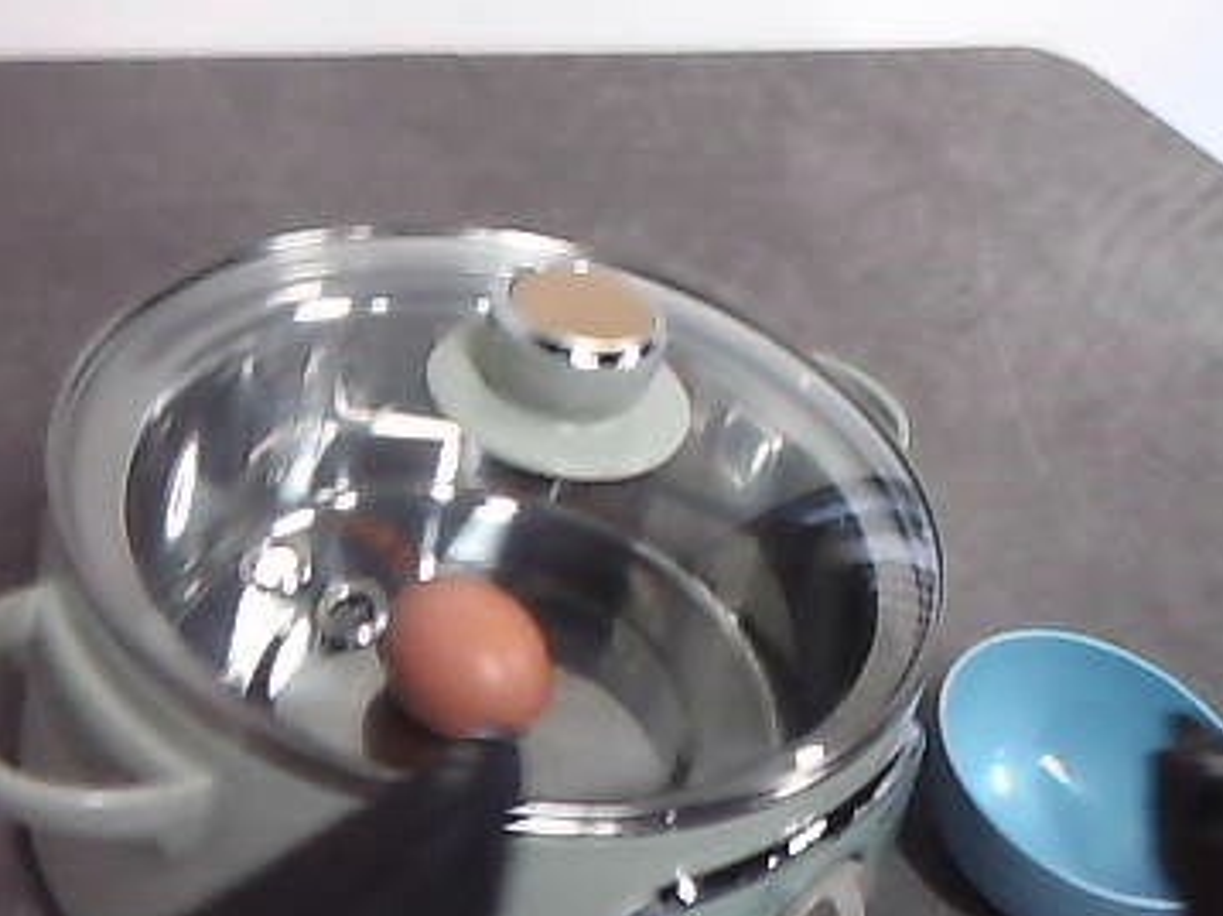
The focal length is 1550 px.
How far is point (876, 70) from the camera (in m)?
1.155
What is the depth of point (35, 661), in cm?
36.8
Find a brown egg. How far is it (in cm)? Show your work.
Location: (466, 654)
Opposite edges: (380, 656), (548, 656)
Apparent span = 548 - 380 = 168 px
Actual span: about 5.0 cm
Depth = focal length * actual span / apparent span = 1550 * 5.0 / 168 = 46.1 cm
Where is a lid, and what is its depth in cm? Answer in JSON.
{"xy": [579, 360], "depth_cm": 39.2}
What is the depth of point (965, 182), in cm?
103.1
